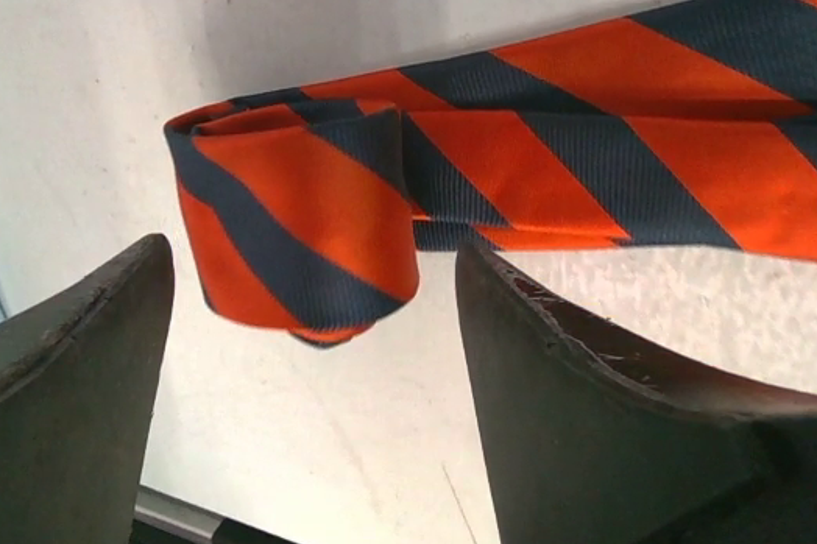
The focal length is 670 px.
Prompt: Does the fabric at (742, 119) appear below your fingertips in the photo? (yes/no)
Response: No

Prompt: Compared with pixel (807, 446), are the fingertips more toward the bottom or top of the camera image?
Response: Top

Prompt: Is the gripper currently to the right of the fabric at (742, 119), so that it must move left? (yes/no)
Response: No

